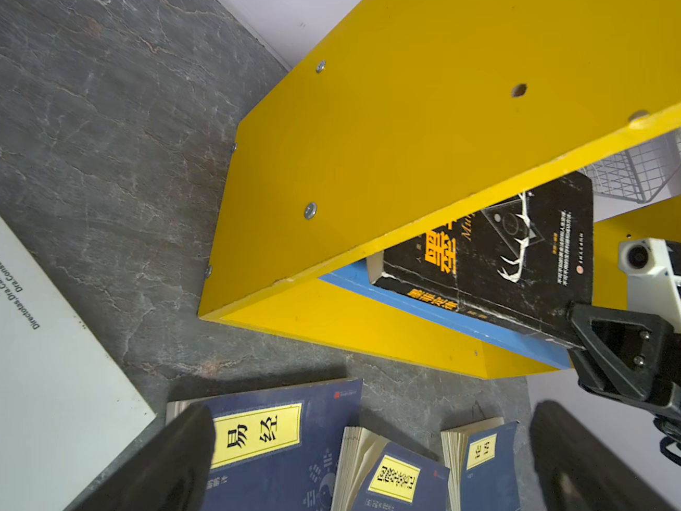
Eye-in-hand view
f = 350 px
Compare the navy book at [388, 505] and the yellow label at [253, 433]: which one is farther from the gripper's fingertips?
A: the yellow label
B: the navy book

B

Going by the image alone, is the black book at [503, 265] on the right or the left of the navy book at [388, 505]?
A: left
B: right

B

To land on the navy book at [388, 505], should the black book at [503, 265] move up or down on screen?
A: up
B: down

B

